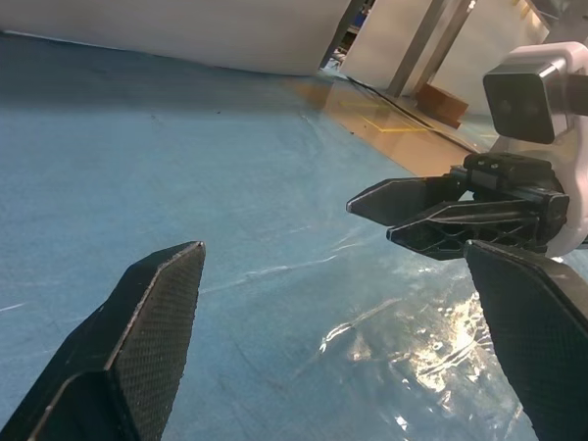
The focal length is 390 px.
How far off is the point at column 402, row 91 from whoever took this picture? Use a full sentence.
The distance between the lens and the point at column 402, row 91 is 1.009m.
What's the straight distance from the point at column 562, row 225 over to the point at column 390, row 27? Use a full sentence.
A straight line from the point at column 562, row 225 to the point at column 390, row 27 would be 0.863m long.
How far is the point at column 392, row 419 from the point at column 369, row 84? Use a full sentence.
Taking depth into account, the point at column 392, row 419 and the point at column 369, row 84 are 0.936m apart.
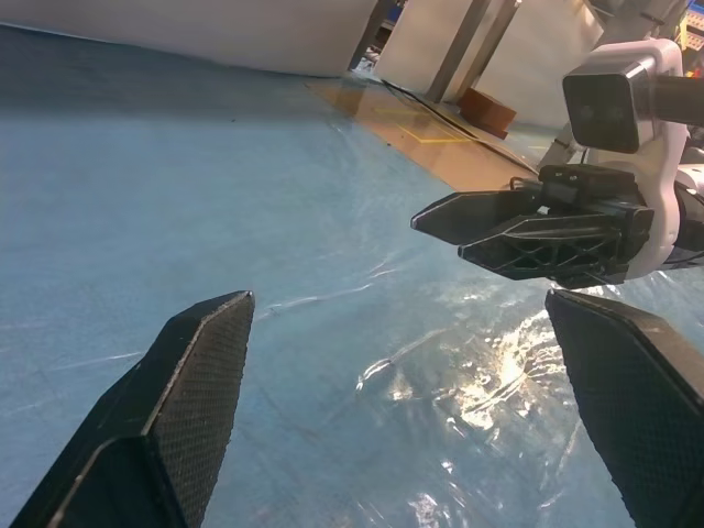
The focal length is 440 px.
How far off is the point at column 362, row 455 from whoever took this picture? Use a full sentence.
The distance between the lens and the point at column 362, row 455 is 0.194m.
What's the straight distance from the point at column 405, row 154 over to the point at column 362, row 455? Use a full sentence.
A straight line from the point at column 405, row 154 to the point at column 362, row 455 would be 0.498m long.
How far is the point at column 81, row 453 from the point at column 677, row 338? Use a full sentence.
Taking depth into account, the point at column 81, row 453 and the point at column 677, row 338 are 0.091m apart.
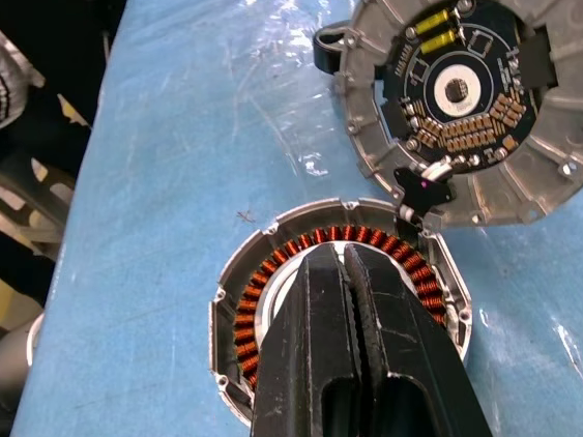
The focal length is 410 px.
How far off is the point at column 390, row 33 from whoever took this picture? Use a full sentence.
The distance between the lens and the point at column 390, row 33 is 0.134m.
What's the straight distance from the point at column 217, row 140 over to the point at column 339, row 205? Use a full sentence.
A straight line from the point at column 217, row 140 to the point at column 339, row 205 would be 0.130m long.
How far is the point at column 184, row 125 from the point at column 477, row 30? Use a full sentence.
Taking depth into account, the point at column 184, row 125 and the point at column 477, row 30 are 0.214m apart.
